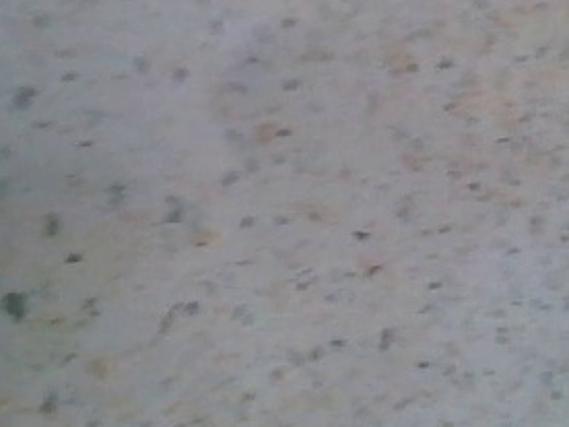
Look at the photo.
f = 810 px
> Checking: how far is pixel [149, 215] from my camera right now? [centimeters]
12.1
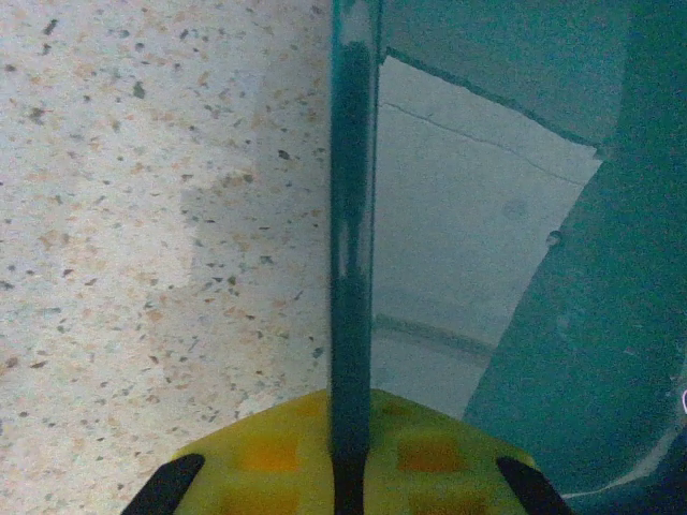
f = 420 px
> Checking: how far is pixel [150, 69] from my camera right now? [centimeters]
11.9
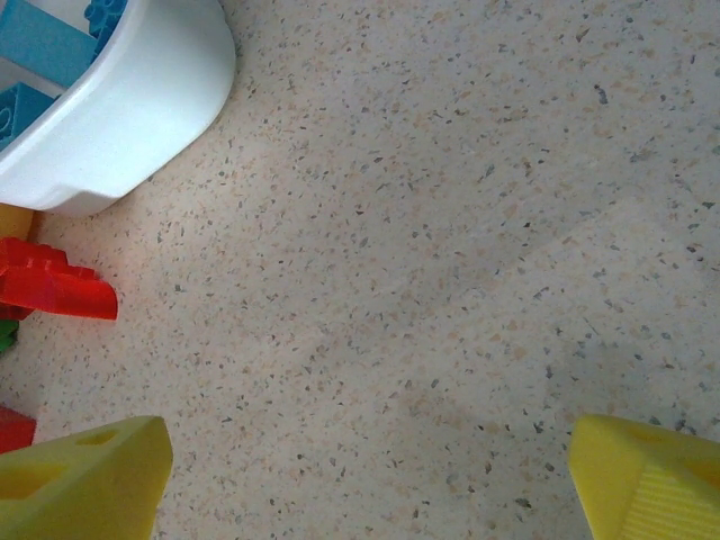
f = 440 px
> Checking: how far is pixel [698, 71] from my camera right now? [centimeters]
13.3
